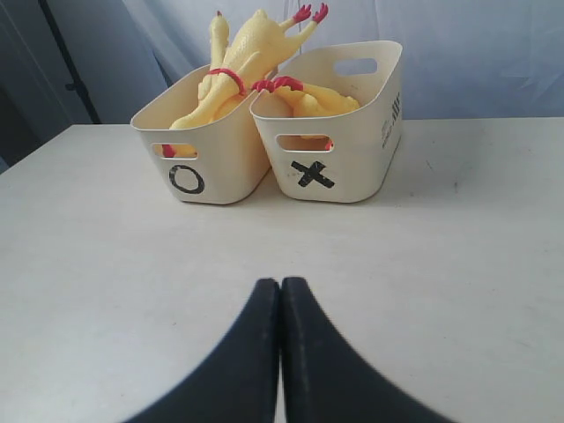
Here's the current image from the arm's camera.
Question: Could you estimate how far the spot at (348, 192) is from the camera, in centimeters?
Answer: 59.0 centimeters

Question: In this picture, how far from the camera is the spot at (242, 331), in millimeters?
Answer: 87 millimeters

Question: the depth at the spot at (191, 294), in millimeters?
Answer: 538 millimeters

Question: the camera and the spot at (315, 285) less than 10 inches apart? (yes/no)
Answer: No

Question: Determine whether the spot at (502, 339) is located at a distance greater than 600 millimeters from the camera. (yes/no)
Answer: No

